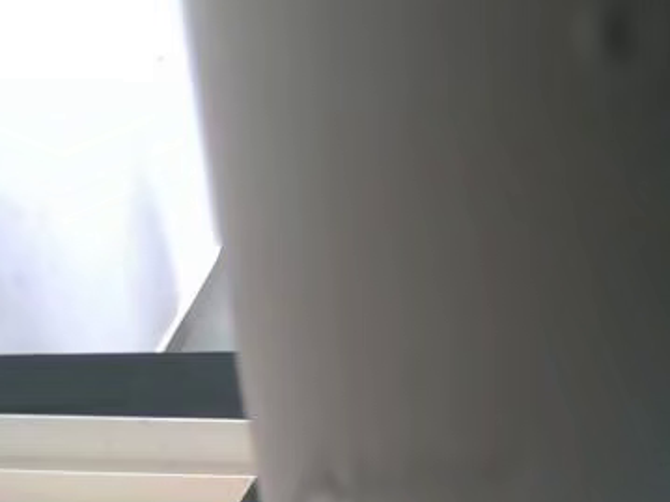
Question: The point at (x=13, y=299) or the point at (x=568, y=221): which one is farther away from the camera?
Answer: the point at (x=13, y=299)

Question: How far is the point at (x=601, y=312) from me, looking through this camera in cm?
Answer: ~4.9 cm

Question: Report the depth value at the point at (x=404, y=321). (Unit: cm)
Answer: ~5.6 cm

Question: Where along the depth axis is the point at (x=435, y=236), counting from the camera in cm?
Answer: ~5.3 cm

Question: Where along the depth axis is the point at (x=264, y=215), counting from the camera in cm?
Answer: ~6.4 cm

